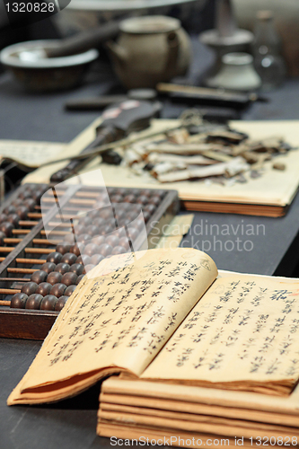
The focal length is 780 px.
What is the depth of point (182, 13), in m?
1.71
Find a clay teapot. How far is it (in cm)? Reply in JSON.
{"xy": [150, 51], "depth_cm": 147.8}
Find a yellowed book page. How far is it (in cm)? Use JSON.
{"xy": [118, 320], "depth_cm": 84.7}
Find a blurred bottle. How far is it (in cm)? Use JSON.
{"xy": [268, 52], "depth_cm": 155.1}
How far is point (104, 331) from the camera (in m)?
0.84
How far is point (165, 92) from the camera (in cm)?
153.0
